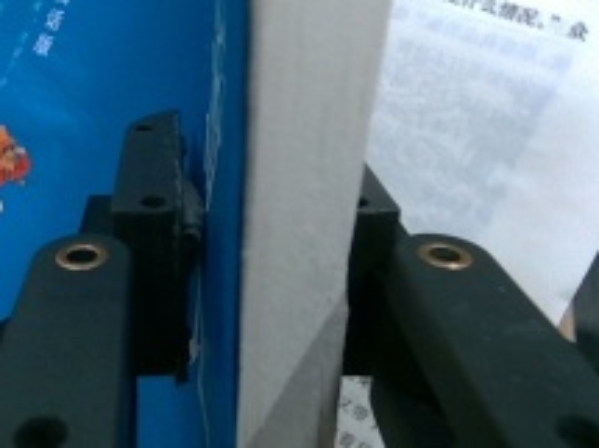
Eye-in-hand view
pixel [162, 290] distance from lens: 81 millimetres
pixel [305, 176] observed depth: 69 millimetres
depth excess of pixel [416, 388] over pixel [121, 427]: 29 millimetres
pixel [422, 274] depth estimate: 78 millimetres
